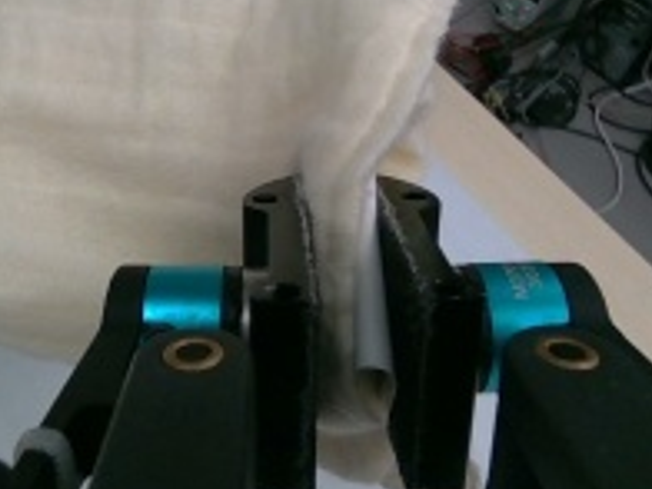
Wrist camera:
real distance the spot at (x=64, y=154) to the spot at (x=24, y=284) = 3cm.
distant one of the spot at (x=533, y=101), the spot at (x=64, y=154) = The spot at (x=533, y=101).
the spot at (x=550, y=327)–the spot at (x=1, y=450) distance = 23cm.
